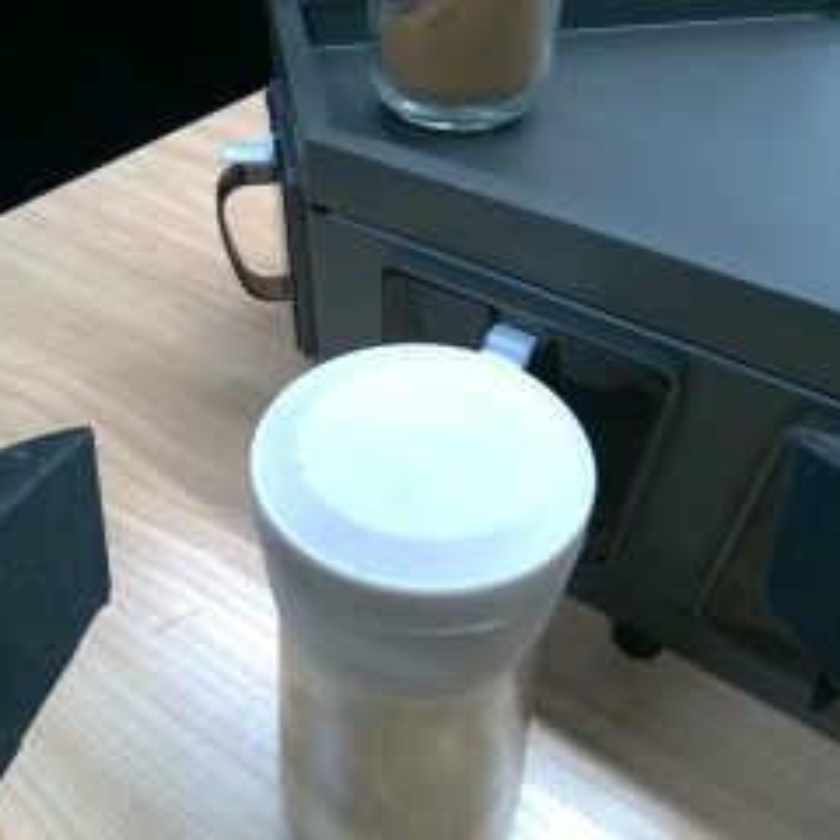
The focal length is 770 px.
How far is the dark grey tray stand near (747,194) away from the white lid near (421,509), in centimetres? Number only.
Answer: 15.1
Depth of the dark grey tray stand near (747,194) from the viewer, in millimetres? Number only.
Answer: 205
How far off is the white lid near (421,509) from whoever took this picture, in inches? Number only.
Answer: 4.5
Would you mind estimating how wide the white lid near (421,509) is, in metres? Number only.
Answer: 0.051
